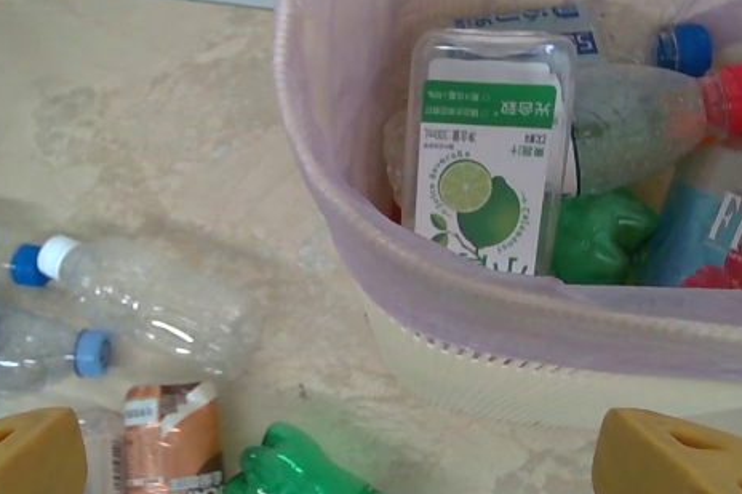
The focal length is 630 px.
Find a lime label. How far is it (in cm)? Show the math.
Location: (490, 167)
Opposite edges: (420, 151), (548, 171)
Span in the image = √((548 - 420)² + (171 - 151)²) = 130 px
Physical span ≈ 5.2 cm
Depth = focal length × physical span / span in the image = 630 × 5.2 / 130 = 25.2 cm
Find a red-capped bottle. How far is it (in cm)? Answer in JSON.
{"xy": [642, 119], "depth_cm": 29.2}
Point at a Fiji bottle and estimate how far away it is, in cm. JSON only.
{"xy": [738, 239], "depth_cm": 28.6}
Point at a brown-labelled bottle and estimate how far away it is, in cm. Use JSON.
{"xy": [170, 478], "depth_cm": 35.7}
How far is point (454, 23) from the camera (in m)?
0.345
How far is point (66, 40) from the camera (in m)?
0.589
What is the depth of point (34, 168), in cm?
52.9
